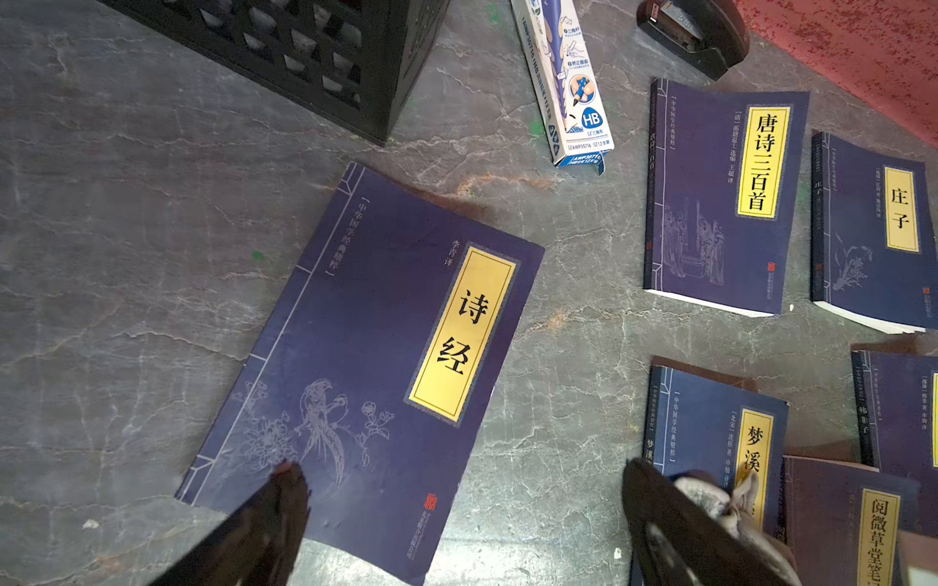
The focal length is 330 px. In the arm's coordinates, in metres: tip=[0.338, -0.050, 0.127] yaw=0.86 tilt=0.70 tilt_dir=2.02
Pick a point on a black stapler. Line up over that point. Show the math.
Black stapler: pixel (694, 31)
Where the gripper would land: (412, 415)
Offset right in the picture ≈ 0.258 m
Offset up in the picture ≈ 0.306 m
Picture right, in the arm's axes = (cos(yaw), sin(yaw)) = (cos(0.86), sin(0.86)) = (0.652, 0.758)
Picture up, in the arm's axes = (-sin(yaw), cos(yaw)) = (-0.758, 0.652)
Move = offset right × picture right + offset up × picture up = 0.258 × (0.652, 0.758) + 0.306 × (-0.758, 0.652) = (-0.064, 0.395) m
Target = tip + move = (0.338, -0.050) + (-0.064, 0.395) = (0.274, 0.345) m
Length of the move = √((-0.064)² + 0.395²) = 0.400 m
Lined up to begin with (within 0.02 m)? 0.400 ≥ 0.02, so no
